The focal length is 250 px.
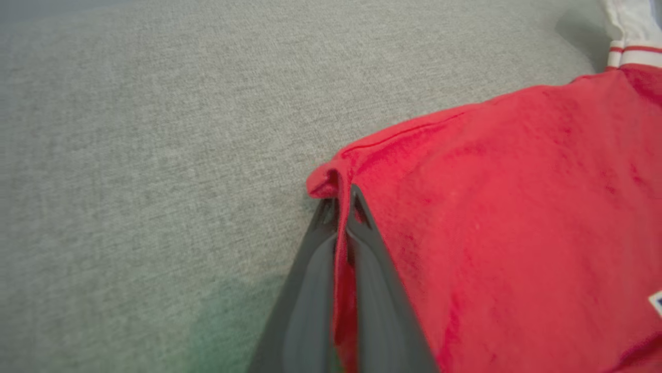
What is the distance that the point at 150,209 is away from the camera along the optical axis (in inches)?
3.44

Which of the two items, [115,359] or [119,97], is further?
[119,97]

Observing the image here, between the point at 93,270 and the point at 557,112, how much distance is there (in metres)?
0.210

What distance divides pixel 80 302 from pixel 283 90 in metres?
0.108

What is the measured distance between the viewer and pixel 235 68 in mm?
124

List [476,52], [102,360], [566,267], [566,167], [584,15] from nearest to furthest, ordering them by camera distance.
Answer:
[102,360]
[566,267]
[566,167]
[476,52]
[584,15]

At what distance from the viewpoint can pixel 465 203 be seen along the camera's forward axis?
0.335ft

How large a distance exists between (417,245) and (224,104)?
100 millimetres

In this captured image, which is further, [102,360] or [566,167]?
[566,167]

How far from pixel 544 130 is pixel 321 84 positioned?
11.6cm

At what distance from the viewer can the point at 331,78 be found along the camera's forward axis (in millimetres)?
130

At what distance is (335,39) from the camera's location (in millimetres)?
146

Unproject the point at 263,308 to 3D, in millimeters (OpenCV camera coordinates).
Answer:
(-21, 41, 79)

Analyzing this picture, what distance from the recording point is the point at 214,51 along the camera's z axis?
12.8 centimetres

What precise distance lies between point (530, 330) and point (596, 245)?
5.3 centimetres

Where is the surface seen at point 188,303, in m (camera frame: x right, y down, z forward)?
(-0.044, 0.039, 0.077)

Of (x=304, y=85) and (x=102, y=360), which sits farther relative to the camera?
(x=304, y=85)

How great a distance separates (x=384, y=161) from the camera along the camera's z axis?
11.0 cm

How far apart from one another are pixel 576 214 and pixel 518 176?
3.0cm

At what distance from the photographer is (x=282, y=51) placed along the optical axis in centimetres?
13.5

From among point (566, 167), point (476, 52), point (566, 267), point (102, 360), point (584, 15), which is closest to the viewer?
point (102, 360)

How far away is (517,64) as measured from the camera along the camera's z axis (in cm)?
16.2

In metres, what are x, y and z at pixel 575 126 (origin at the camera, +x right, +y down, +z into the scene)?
(0.126, -0.027, 0.124)
